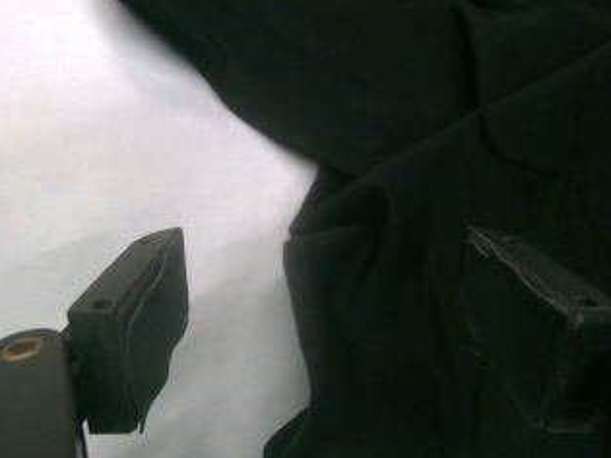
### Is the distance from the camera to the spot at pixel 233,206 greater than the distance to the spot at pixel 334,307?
yes

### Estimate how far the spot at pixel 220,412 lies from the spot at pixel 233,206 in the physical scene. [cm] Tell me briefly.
6.5 cm or so.

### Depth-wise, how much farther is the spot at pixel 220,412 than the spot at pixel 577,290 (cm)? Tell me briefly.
That's about 4.5 cm.

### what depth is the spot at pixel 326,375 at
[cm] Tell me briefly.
About 10.5 cm.

